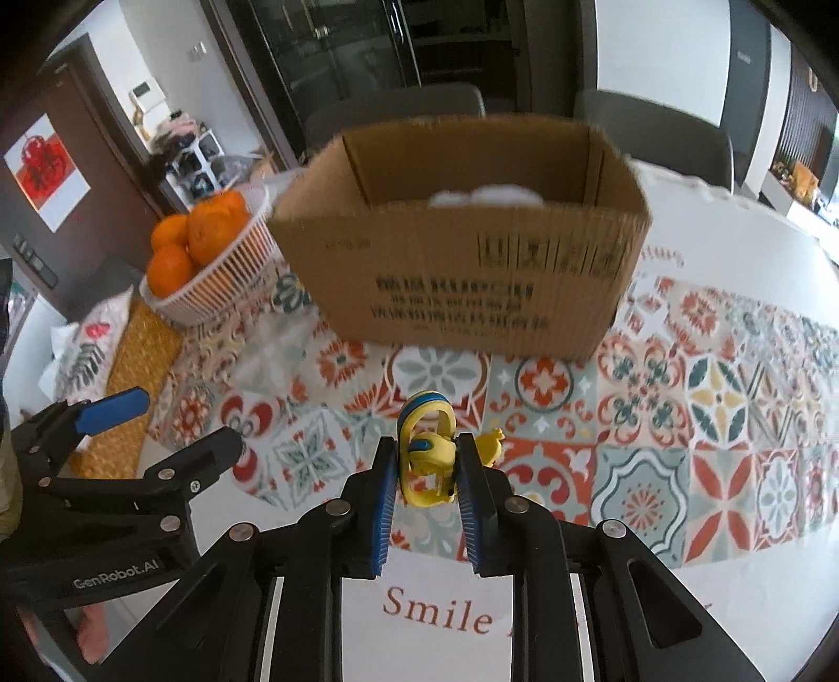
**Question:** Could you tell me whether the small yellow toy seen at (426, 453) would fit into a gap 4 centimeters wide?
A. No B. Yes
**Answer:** B. Yes

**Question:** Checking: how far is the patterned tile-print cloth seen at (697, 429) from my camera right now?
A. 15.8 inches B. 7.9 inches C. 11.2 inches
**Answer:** B. 7.9 inches

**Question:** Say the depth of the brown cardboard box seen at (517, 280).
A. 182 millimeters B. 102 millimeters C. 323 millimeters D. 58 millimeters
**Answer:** A. 182 millimeters

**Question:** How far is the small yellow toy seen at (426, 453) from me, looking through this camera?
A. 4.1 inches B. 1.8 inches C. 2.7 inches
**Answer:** A. 4.1 inches

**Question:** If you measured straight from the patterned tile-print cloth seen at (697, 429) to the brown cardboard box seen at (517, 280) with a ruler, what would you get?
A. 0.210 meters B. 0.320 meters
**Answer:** A. 0.210 meters

